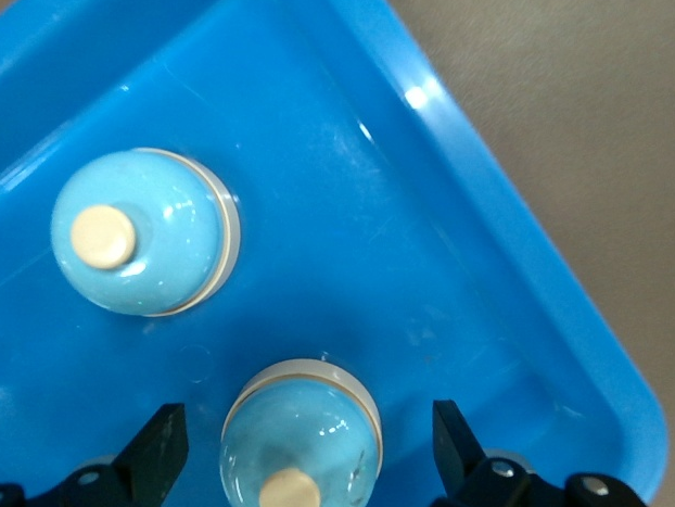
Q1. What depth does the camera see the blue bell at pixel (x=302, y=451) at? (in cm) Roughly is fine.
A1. 14 centimeters.

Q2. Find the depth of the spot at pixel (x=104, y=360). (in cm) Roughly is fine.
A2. 18 centimeters.

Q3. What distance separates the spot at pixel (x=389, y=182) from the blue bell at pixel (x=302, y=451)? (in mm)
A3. 102 millimeters.

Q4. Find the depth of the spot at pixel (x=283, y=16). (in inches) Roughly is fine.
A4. 6 inches.

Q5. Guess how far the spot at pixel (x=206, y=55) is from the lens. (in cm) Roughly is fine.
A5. 16 centimeters.

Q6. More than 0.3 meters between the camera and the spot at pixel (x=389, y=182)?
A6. No.

